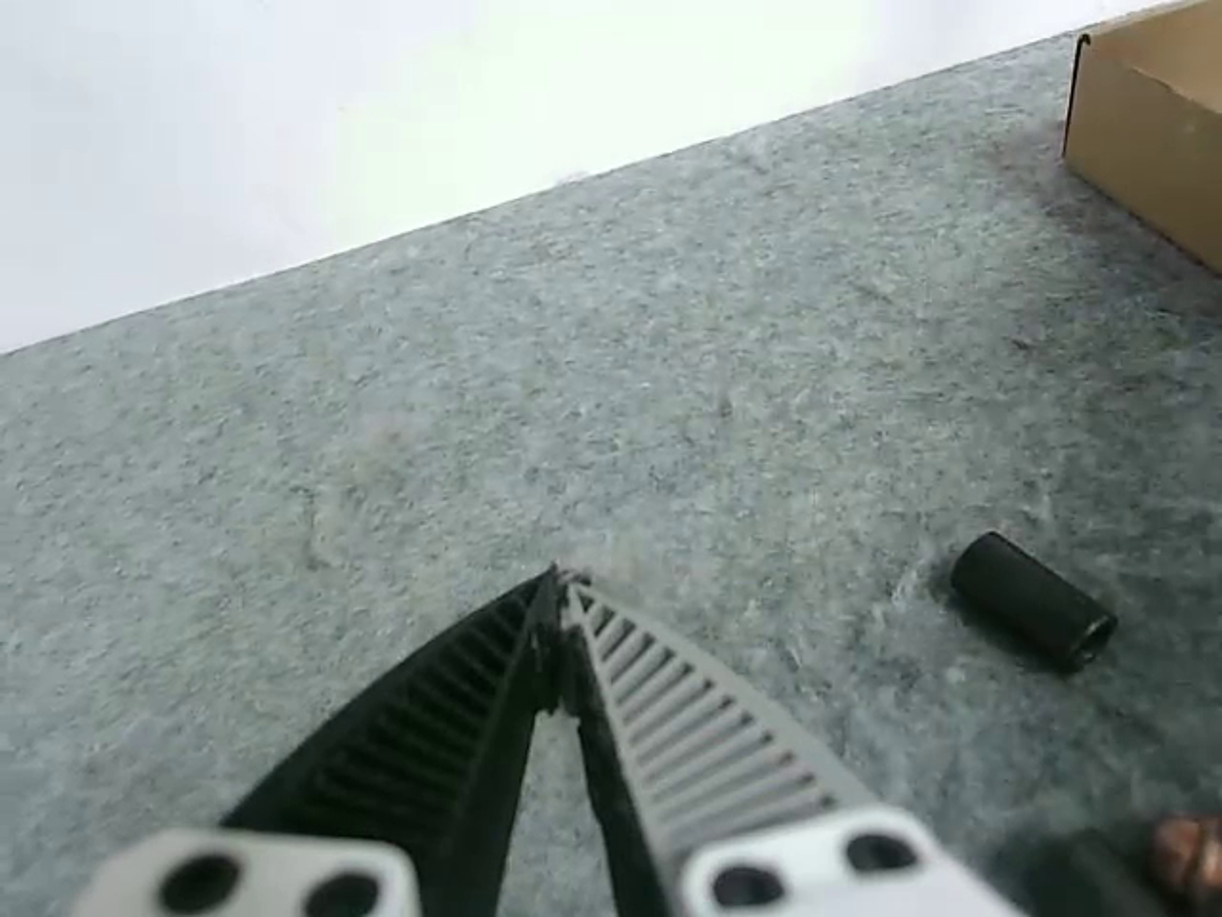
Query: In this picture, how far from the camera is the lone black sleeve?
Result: approximately 20.0 centimetres
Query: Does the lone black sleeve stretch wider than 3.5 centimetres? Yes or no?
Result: no
